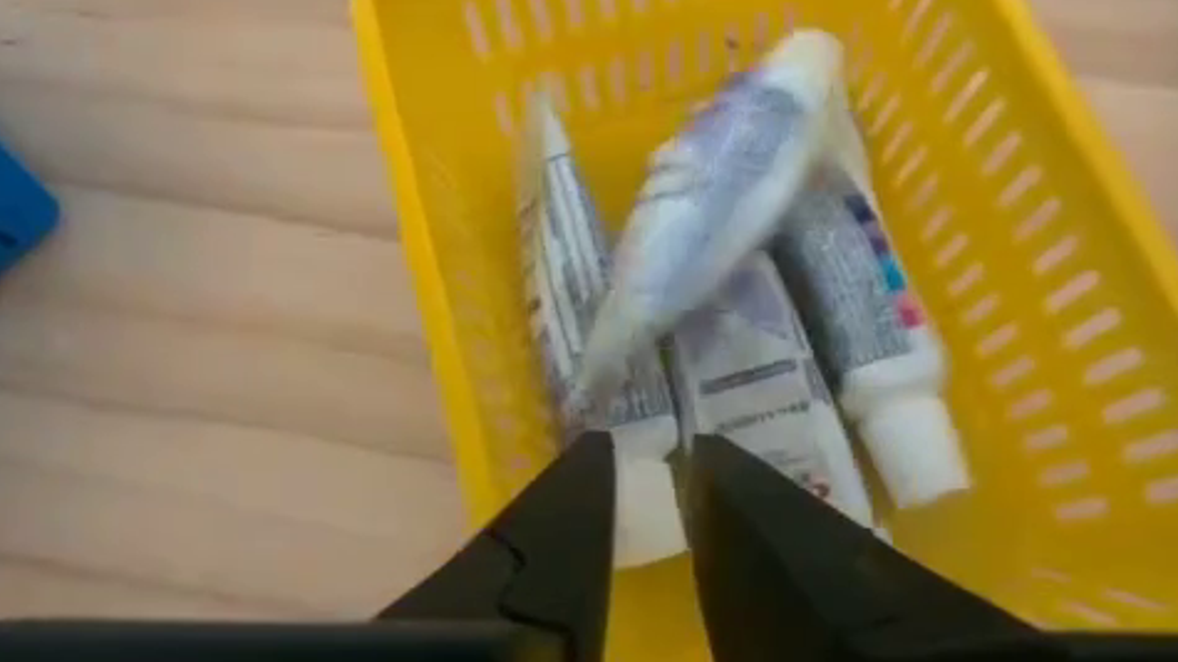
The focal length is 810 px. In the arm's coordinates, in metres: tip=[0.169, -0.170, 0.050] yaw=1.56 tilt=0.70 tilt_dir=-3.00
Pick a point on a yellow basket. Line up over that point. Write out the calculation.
Yellow basket: at (1092, 345)
Going straight down, the gripper lands at: (673, 497)
Gap right in the picture ≈ 0.075 m
Gap up in the picture ≈ 0.025 m
Picture right, in the arm's axes = (cos(yaw), sin(yaw)) = (cos(1.56), sin(1.56)) = (0.011, 1.000)
Picture up, in the arm's axes = (-sin(yaw), cos(yaw)) = (-1.000, 0.011)
Move = gap right × picture right + gap up × picture up = 0.075 × (0.011, 1.000) + 0.025 × (-1.000, 0.011) = (-0.024, 0.075) m
Goal = tip + move = (0.169, -0.170) + (-0.024, 0.075) = (0.145, -0.095) m
Distance to move = √((-0.024)² + 0.075²) = 0.079 m
Lined up before moving (within 0.02 m)? 0.079 ≥ 0.02, so no
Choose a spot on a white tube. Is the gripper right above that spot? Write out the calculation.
White tube: at (708, 187)
Going straight down, the gripper lands at: (673, 497)
Gap right in the picture ≈ 0.008 m
Gap up in the picture ≈ 0.058 m
Picture right, in the arm's axes = (cos(yaw), sin(yaw)) = (cos(1.56), sin(1.56)) = (0.011, 1.000)
Picture up, in the arm's axes = (-sin(yaw), cos(yaw)) = (-1.000, 0.011)
Move = gap right × picture right + gap up × picture up = 0.008 × (0.011, 1.000) + 0.058 × (-1.000, 0.011) = (-0.058, 0.009) m
Goal = tip + move = (0.169, -0.170) + (-0.058, 0.009) = (0.111, -0.161) m
Distance to move = √((-0.058)² + 0.009²) = 0.059 m
Lined up (within 0.02 m)? 0.059 ≥ 0.02, so no
